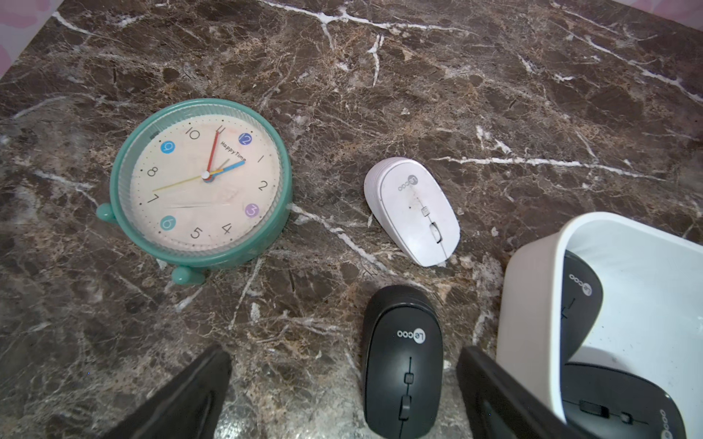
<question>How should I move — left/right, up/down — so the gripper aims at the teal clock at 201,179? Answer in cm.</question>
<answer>10.8 centimeters to the left and 2.9 centimeters up</answer>
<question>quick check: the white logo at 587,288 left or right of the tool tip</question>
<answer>right</answer>
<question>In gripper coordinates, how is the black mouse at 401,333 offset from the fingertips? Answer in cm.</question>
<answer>4.0 centimeters to the right, 5.7 centimeters down and 5.8 centimeters forward</answer>
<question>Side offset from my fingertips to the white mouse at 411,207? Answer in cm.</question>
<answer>5.5 centimeters to the right</answer>
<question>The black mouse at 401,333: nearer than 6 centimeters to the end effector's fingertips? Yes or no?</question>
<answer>no</answer>
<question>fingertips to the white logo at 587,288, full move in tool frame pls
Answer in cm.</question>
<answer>19.4 centimeters to the right, 4.7 centimeters down and 8.9 centimeters forward</answer>
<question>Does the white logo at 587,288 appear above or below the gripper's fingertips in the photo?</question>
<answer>above</answer>
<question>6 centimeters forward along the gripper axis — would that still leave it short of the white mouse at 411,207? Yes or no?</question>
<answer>yes</answer>
